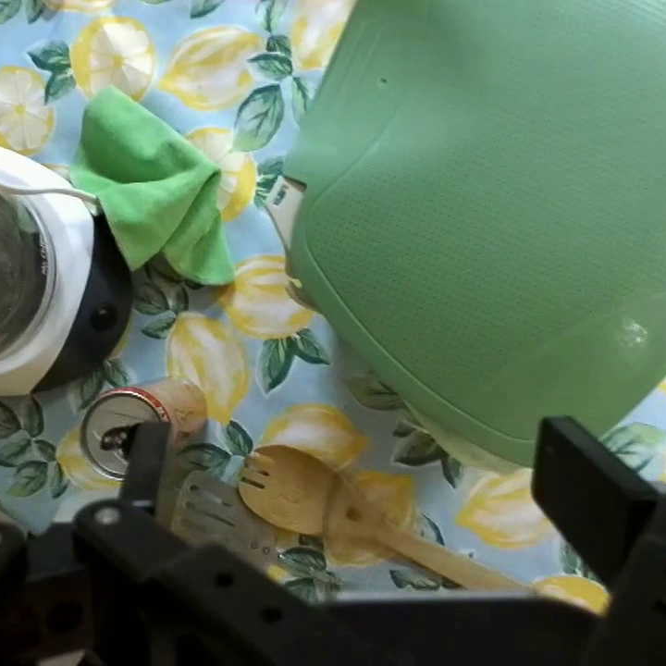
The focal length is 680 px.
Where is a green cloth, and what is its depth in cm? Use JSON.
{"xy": [153, 178], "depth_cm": 50.7}
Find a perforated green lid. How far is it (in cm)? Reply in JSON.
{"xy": [539, 154], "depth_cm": 29.7}
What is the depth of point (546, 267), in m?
0.310
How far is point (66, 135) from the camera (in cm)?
54.9
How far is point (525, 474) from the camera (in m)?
0.516
